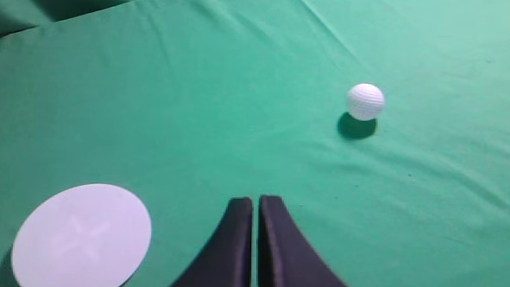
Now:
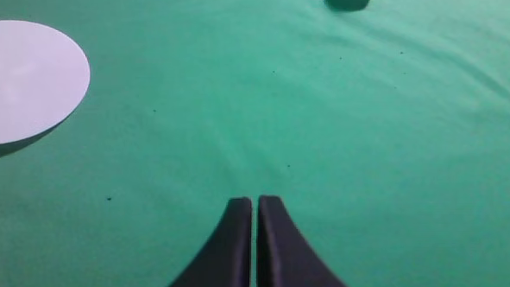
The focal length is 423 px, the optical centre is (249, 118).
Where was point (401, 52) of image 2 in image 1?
[409, 174]
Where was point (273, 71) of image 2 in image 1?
[300, 205]
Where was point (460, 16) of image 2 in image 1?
[458, 133]
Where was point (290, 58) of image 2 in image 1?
[313, 190]
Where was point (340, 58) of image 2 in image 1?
[356, 186]
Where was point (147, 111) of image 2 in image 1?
hidden
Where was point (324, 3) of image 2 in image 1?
[338, 133]
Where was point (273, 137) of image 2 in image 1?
hidden
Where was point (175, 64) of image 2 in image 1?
[218, 207]
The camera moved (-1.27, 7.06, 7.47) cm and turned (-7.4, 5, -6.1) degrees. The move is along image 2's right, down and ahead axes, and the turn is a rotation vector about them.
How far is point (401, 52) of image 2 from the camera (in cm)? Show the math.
In image 1: (409, 174)
Lens distortion: small
With the camera's turn undone = (409, 174) rotated by (7.4, -5, 6.1) degrees = (363, 132)
Disparity in y = 132 - 52 = 80 px
Pixels from centre = 132 - 118 = 14 px
Depth = (focal length · move down - pixels from centre · move ahead) / disparity = (423 · 7.06 - 14 · 7.47) / 80 = (2986.38 - 104.58) / 80 = 2881.8 / 80 = 36.0 cm
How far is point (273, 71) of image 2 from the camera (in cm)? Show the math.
In image 1: (300, 205)
Lens distortion: small
With the camera's turn undone = (300, 205) rotated by (7.4, -5, 6.1) degrees = (256, 152)
Disparity in y = 152 - 71 = 81 px
Pixels from centre = 152 - 118 = 34 px
Depth = (focal length · move down - pixels from centre · move ahead) / disparity = (423 · 7.06 - 34 · 7.47) / 81 = (2986.38 - 253.98) / 81 = 2732.4 / 81 = 33.7 cm
